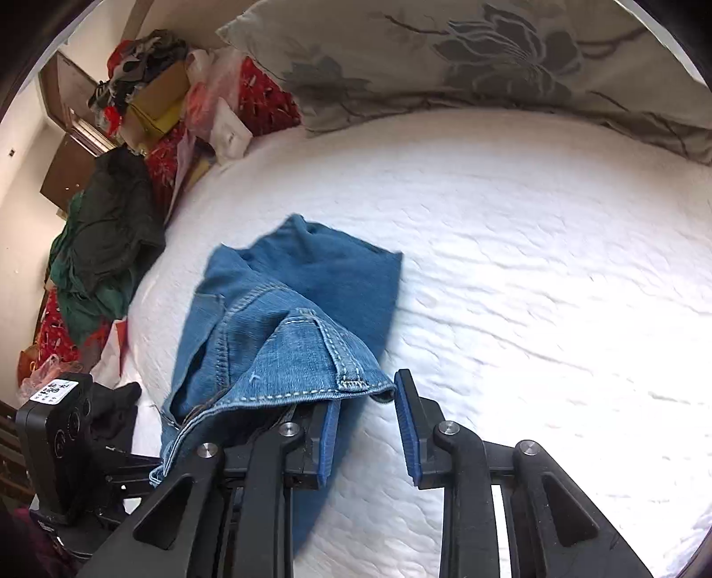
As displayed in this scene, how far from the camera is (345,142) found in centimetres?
32.6

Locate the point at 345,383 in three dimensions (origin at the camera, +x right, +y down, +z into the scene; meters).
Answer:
(-0.006, 0.029, 0.100)

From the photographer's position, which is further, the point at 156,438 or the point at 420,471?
the point at 156,438

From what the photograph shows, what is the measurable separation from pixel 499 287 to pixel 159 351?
1.491 feet

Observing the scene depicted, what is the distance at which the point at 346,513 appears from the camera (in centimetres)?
15.0

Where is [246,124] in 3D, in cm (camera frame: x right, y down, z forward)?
(-29.0, -45.2, 53.0)

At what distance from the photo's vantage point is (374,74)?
0.832 feet

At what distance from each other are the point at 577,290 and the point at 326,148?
0.35 m

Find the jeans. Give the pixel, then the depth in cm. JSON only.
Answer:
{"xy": [285, 320], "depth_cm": 13.4}

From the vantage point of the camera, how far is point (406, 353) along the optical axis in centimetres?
17.4

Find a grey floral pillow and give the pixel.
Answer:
(467,62)

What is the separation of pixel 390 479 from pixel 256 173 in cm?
48.9

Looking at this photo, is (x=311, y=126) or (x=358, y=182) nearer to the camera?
(x=358, y=182)

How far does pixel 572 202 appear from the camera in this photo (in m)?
0.15

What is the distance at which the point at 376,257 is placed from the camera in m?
0.20

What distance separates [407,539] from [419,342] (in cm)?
13.6

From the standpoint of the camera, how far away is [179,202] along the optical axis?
645mm

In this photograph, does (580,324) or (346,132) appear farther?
(346,132)

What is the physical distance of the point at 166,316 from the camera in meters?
0.36
